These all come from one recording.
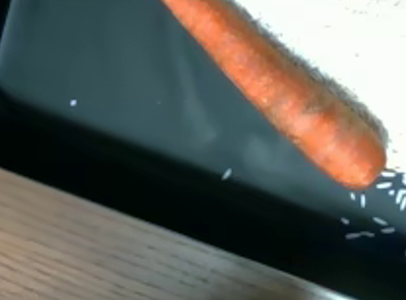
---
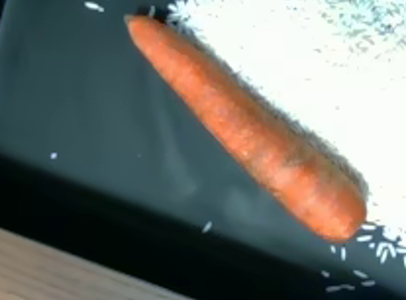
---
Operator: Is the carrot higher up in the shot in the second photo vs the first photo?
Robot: no
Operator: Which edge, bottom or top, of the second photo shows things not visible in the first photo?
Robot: top
